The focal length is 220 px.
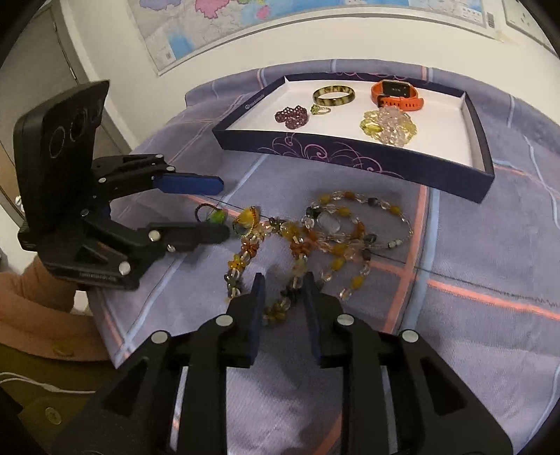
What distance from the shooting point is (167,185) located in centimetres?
16.1

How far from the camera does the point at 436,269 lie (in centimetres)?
10.7

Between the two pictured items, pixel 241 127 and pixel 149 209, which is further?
pixel 241 127

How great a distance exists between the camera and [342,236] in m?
0.14

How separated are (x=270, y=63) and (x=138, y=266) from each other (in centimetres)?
48.0

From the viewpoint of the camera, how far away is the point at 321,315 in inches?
3.19

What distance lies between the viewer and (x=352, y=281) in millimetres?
121

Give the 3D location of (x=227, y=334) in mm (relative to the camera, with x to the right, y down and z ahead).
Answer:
(-20, 40, 70)

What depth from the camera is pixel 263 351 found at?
0.11 metres

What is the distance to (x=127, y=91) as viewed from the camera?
71.5cm

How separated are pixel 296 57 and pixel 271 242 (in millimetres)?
404

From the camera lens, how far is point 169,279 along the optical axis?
0.16m

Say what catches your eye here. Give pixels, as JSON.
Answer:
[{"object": "purple-clothed bench", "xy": [473, 252]}]

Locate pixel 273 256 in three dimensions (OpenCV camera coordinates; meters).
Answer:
(-0.006, 0.021, 0.149)

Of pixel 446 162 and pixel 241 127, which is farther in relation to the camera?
pixel 241 127

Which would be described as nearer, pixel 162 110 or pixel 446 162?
pixel 446 162

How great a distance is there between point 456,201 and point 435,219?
0.03 meters

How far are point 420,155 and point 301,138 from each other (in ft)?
0.34
